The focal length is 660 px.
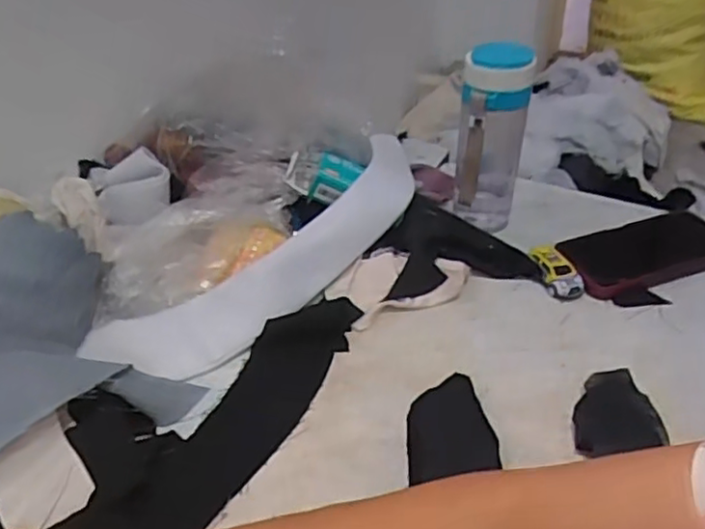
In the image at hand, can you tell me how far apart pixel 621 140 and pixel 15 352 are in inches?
54.97

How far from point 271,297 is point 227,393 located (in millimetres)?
94

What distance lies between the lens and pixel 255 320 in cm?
56.5

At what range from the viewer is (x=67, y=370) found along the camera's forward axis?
46.5 centimetres

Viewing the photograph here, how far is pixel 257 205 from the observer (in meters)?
0.64

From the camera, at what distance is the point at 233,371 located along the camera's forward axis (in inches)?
21.63

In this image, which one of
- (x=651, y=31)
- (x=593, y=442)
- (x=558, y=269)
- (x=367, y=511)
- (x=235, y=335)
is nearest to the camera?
(x=367, y=511)

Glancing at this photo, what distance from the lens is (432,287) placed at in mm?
619

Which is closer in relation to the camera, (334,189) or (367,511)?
(367,511)

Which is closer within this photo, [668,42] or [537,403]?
[537,403]

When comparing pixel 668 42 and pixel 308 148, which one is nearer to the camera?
pixel 308 148

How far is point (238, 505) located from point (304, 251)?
25.4cm

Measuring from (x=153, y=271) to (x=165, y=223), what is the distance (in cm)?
4.6

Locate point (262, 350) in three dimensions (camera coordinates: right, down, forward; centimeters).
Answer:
(-7.8, 7.5, 56.3)

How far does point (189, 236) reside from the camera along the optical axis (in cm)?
60.3

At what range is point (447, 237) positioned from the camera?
0.67 metres

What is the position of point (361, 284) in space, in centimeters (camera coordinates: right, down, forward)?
(0.8, 1.9, 62.3)

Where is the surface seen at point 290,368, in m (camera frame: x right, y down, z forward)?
(-0.053, 0.089, 0.564)

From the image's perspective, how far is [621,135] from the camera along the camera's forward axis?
59.53 inches

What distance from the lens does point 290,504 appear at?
0.46 meters

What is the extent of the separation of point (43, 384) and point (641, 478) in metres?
0.37

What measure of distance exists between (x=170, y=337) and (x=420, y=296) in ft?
0.75

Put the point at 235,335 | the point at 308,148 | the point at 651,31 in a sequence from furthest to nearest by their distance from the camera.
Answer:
the point at 651,31, the point at 308,148, the point at 235,335
